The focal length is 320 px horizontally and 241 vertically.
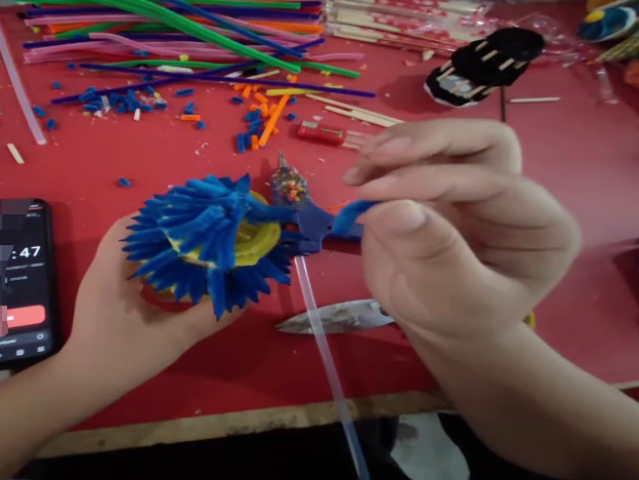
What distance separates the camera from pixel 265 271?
15.9cm

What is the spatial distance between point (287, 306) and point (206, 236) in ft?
0.561

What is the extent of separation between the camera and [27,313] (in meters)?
0.178

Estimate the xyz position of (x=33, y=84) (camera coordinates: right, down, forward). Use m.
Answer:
(-0.259, -0.196, 0.218)

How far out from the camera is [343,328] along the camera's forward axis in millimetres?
283

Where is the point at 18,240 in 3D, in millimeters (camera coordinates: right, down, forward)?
(-215, 4, 181)

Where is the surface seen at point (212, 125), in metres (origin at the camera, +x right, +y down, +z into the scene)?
(-0.097, -0.146, 0.287)

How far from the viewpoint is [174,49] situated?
0.285 meters

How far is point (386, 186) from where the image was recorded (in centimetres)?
10.9

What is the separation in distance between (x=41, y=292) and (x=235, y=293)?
0.160 m

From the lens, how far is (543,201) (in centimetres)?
13.4

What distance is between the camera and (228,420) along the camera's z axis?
0.237 m

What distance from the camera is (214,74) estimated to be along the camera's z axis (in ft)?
0.996

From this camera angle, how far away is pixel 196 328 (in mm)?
164
